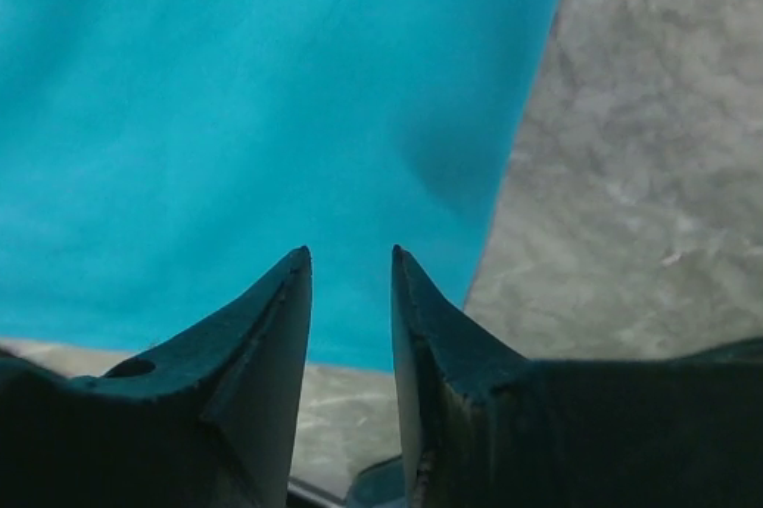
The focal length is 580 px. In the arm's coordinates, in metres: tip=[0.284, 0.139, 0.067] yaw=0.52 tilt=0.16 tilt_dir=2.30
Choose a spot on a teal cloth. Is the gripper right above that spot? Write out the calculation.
Teal cloth: at (183, 61)
Going straight down, the gripper lands at: (361, 128)
Gap right in the picture ≈ -0.055 m
Gap up in the picture ≈ 0.025 m
Picture right, in the arm's axes = (cos(yaw), sin(yaw)) = (cos(0.52), sin(0.52)) = (0.868, 0.497)
Picture up, in the arm's axes = (-sin(yaw), cos(yaw)) = (-0.497, 0.868)
Move = gap right × picture right + gap up × picture up = -0.055 × (0.868, 0.497) + 0.025 × (-0.497, 0.868) = (-0.060, -0.006) m
New position = tip + move = (0.284, 0.139) + (-0.060, -0.006) = (0.224, 0.133) m
Distance to move = √((-0.060)² + (-0.006)²) = 0.060 m
Lined up (within 0.02 m)? 0.060 ≥ 0.02, so no
